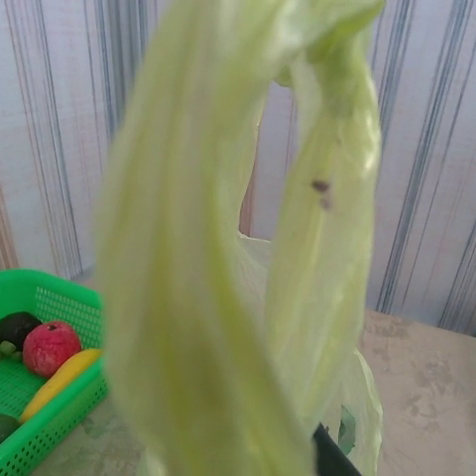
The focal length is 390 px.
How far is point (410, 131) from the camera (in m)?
0.615
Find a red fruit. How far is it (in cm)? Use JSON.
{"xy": [52, 342], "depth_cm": 47.9}
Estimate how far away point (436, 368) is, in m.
0.572
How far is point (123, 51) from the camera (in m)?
0.708
